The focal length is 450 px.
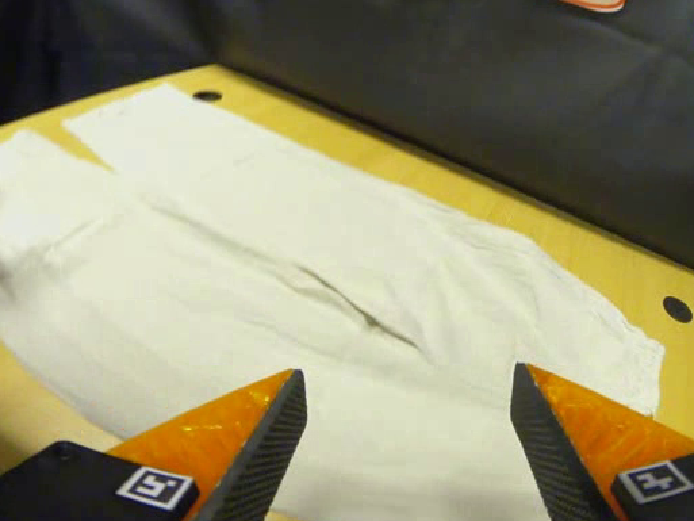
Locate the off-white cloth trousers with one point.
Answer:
[298,290]

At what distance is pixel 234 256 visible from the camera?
0.40 metres

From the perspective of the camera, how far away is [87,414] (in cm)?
25.8

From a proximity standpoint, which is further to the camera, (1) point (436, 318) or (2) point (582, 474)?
(1) point (436, 318)

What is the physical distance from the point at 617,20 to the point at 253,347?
520mm

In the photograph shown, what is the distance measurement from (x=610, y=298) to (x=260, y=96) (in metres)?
0.62

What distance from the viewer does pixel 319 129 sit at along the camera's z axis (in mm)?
615

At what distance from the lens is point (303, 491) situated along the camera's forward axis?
25.4cm

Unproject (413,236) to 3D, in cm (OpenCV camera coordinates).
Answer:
(7.2, -3.0, 47.1)

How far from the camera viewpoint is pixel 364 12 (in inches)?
18.76

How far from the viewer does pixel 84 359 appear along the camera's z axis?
290mm

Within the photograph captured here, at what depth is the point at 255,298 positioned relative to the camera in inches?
14.65

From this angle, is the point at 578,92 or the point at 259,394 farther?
the point at 578,92

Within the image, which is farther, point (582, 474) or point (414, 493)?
point (414, 493)

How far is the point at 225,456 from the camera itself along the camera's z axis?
10.1 cm

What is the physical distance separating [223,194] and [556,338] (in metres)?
0.39

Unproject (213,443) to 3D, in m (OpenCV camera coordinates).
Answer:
(-0.038, 0.058, 0.106)

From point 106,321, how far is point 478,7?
0.53 m
